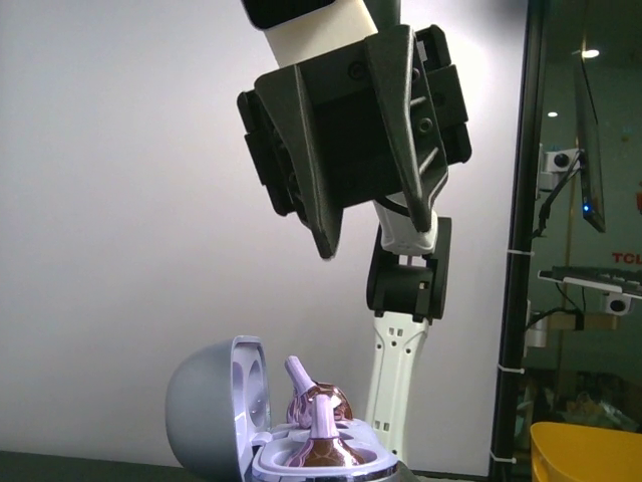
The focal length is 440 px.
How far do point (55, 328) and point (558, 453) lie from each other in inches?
36.03

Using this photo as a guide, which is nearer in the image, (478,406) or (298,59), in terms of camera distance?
(298,59)

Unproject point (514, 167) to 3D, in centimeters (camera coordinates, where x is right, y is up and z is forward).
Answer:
(34.3, 13.1, 76.9)

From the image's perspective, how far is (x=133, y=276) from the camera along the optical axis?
2.625 feet

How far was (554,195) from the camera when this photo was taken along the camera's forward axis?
724mm

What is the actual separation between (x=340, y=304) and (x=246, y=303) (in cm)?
17.0

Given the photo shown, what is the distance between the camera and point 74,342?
80.5cm

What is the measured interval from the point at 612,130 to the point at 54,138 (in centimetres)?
271.7

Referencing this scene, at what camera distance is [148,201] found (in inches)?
31.45

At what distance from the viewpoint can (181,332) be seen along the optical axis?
796 mm

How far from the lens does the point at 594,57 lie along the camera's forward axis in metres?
2.452

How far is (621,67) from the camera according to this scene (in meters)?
2.434

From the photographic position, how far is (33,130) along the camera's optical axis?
0.808 meters

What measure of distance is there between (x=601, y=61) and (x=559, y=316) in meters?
2.357

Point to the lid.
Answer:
(208, 403)

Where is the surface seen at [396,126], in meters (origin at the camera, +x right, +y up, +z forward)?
(0.026, 0.039, 0.148)

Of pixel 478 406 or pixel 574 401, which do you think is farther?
pixel 574 401

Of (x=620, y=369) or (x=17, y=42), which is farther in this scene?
(x=620, y=369)
